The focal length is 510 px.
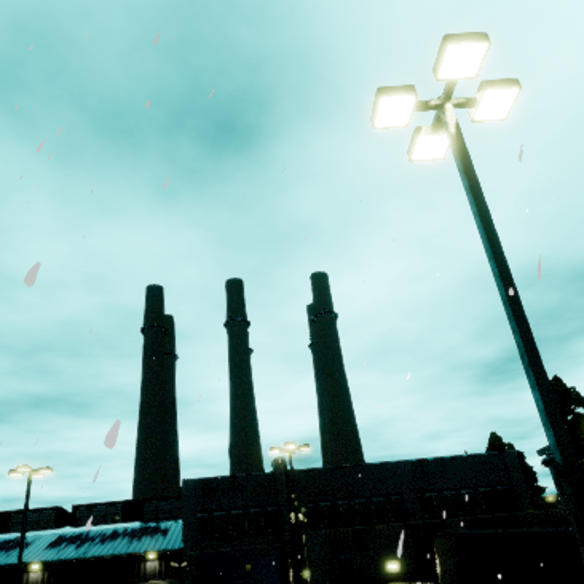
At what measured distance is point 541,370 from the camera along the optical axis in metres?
6.69

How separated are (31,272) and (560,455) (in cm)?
646

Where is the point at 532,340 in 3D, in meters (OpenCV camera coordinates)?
(3.16, 0.69, 6.91)

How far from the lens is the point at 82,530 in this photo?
40761mm

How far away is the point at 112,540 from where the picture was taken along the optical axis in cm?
3789

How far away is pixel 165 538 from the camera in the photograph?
37.5m

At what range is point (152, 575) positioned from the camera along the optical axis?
129 feet

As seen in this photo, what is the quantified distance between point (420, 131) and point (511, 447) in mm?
66573

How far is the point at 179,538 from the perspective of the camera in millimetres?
37267

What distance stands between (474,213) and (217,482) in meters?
33.3

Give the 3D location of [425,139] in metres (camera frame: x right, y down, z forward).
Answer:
(2.43, -2.77, 9.85)

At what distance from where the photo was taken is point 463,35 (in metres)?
8.30

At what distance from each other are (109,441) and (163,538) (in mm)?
42127

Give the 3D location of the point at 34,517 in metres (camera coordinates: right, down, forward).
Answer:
(-23.60, 20.74, 44.01)

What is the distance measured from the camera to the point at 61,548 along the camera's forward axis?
121ft

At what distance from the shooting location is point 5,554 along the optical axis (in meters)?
36.1
